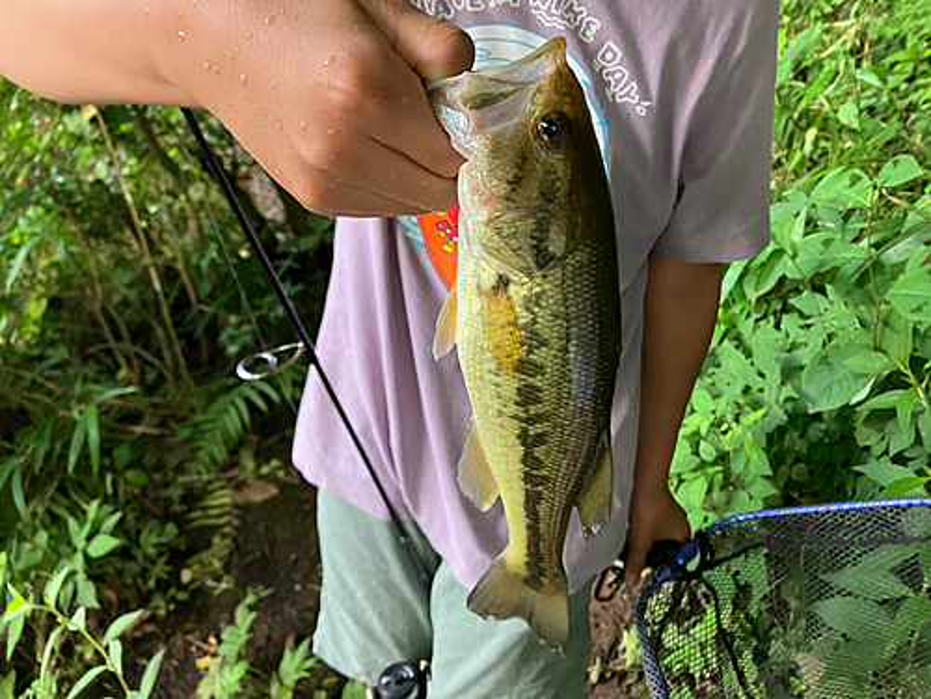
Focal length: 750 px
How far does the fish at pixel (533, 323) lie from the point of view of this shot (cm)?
37.6cm
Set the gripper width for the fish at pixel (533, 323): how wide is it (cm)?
8.9cm
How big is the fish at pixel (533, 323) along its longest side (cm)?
29.0cm
